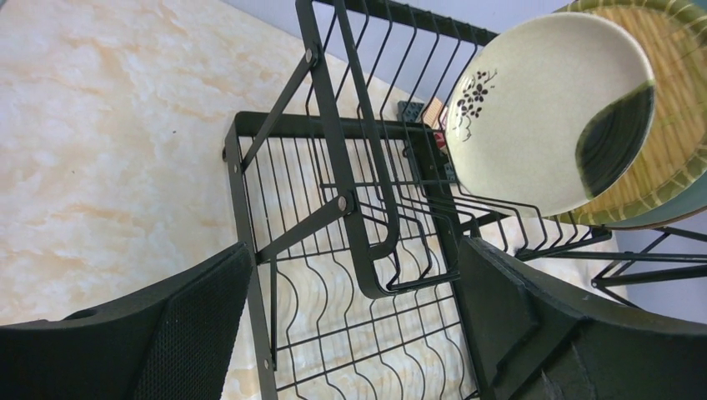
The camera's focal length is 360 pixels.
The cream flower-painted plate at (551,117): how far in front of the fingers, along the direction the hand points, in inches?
5.7 in
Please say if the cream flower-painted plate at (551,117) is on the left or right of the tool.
Right
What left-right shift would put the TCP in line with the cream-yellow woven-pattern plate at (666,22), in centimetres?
Right 21.2 cm
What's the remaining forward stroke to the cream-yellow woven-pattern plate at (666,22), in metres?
0.171 m
